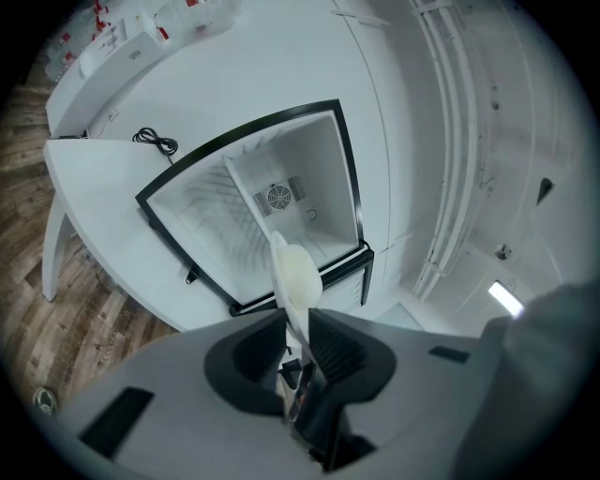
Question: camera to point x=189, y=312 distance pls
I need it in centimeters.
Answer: Estimated at 25.8 centimeters.

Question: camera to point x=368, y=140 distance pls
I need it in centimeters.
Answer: Estimated at 89.2 centimeters.

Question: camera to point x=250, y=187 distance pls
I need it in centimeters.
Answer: Estimated at 43.7 centimeters.

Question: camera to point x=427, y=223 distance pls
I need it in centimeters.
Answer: Estimated at 170.8 centimeters.

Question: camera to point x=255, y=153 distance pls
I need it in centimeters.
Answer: Estimated at 38.6 centimeters.

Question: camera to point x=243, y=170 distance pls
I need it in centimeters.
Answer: Estimated at 40.1 centimeters.

